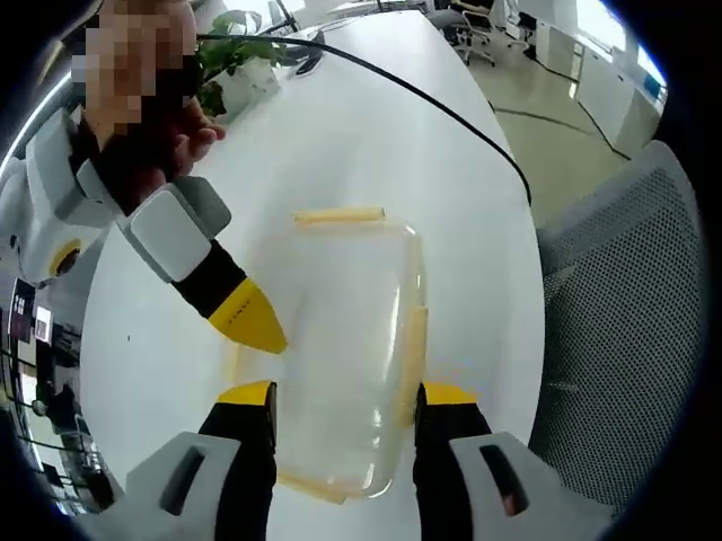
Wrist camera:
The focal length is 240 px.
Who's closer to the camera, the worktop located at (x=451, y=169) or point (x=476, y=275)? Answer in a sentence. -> Of the worktop located at (x=451, y=169) and point (x=476, y=275), the one in front from the camera's view is point (x=476, y=275).
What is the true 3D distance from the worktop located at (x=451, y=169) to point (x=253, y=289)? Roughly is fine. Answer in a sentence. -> In the real scene, the worktop located at (x=451, y=169) and point (x=253, y=289) are separated by 23 centimeters, point to point.
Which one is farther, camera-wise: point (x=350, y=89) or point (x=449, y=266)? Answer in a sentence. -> Of point (x=350, y=89) and point (x=449, y=266), the camera is farther from point (x=350, y=89).
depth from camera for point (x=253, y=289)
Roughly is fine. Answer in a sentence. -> The photo places point (x=253, y=289) at a depth of 10 centimeters.
